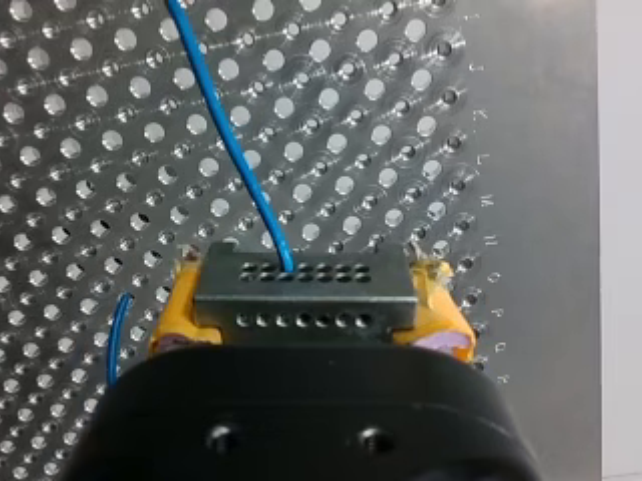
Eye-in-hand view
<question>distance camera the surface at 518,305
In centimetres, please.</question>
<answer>33.2 centimetres.</answer>
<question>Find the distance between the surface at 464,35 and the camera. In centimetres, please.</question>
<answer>28.0 centimetres.</answer>
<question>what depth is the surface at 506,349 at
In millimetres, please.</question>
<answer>343 millimetres.</answer>
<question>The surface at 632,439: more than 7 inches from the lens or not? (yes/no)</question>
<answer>Yes.</answer>
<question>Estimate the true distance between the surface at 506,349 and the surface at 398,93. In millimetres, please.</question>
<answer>157 millimetres.</answer>
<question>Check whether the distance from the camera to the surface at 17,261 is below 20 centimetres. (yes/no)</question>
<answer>No.</answer>
